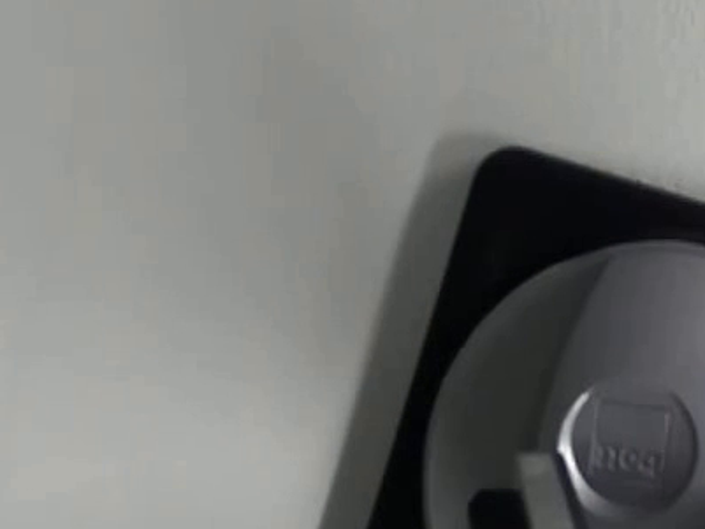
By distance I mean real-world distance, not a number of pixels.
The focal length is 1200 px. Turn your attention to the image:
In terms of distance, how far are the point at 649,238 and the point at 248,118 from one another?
0.080 m

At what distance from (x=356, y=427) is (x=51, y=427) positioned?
0.070 meters

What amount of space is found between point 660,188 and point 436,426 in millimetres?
51

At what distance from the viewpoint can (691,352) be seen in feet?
0.548

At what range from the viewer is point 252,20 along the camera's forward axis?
0.225 meters

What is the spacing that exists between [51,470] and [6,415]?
0.017 metres

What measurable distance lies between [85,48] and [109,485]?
8.6 centimetres

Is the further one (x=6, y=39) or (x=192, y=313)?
(x=6, y=39)

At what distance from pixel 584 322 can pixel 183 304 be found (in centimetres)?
8.4

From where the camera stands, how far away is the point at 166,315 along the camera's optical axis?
23.0 cm

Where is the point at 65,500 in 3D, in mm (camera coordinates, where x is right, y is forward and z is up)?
(-57, 240, -47)

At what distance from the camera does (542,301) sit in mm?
183

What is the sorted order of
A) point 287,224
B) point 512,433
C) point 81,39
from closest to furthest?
point 512,433
point 287,224
point 81,39

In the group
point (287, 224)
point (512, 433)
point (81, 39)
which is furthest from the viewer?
point (81, 39)

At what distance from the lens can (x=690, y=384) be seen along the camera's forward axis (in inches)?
6.56

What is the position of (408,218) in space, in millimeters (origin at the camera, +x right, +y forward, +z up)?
(10, 206, 7)

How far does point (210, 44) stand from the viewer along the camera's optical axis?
0.229 meters

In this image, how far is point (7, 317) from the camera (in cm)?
25.1

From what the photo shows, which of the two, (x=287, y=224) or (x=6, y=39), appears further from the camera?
(x=6, y=39)

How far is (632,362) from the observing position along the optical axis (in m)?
0.171

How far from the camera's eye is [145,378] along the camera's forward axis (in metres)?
0.232

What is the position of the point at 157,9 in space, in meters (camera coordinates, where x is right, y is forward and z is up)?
(-0.036, 0.236, 0.047)
